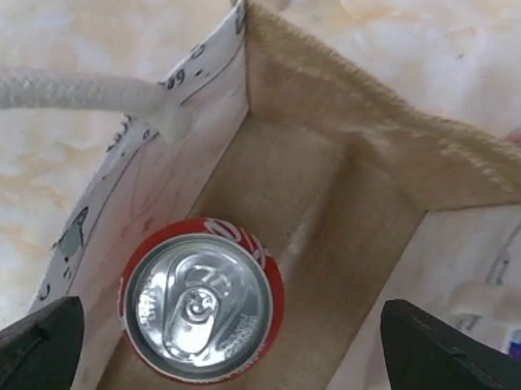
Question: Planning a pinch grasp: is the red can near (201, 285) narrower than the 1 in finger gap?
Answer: nope

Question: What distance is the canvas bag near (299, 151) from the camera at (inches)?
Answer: 12.2

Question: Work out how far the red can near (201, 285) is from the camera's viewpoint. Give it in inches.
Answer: 7.8

